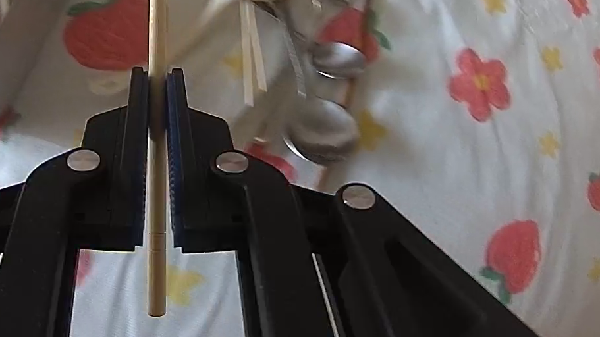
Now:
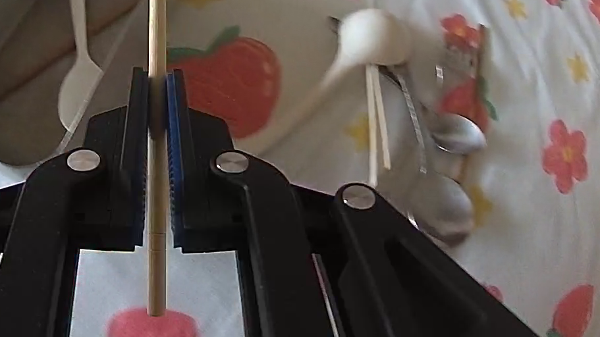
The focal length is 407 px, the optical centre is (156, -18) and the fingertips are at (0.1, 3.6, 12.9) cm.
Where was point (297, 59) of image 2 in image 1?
[182, 3]
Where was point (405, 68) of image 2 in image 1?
[284, 3]
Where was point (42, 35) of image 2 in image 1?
out of view
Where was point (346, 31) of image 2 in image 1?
out of view
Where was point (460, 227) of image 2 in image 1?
[333, 138]
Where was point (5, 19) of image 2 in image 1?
out of view
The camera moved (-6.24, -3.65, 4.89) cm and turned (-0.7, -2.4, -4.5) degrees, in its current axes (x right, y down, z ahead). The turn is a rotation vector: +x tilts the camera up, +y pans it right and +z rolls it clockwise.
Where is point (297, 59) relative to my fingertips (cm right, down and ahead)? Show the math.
Match in image 1: (182, 3)
Lens distortion: too large to triangulate
Estimated depth ≈ 25.4 cm
Right of the camera ≈ 9.3 cm
Down from the camera ≈ 5.1 cm
Offset = (right, down, depth) − fingertips = (9.3, 5.1, 25.4) − (0.1, 3.6, 12.9) = (9.2, 1.5, 12.5) cm
Would the fingertips close on that exact spot? no
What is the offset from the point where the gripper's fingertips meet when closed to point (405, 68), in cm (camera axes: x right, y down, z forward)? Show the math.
Match in image 1: (284, 3)
Lens distortion: too large to triangulate
Estimated depth ≈ 22.7 cm
Right of the camera ≈ 16.4 cm
Down from the camera ≈ 5.7 cm
Offset = (right, down, depth) − fingertips = (16.4, 5.7, 22.7) − (0.1, 3.6, 12.9) = (16.3, 2.1, 9.8) cm
Would the fingertips close on that exact spot? no
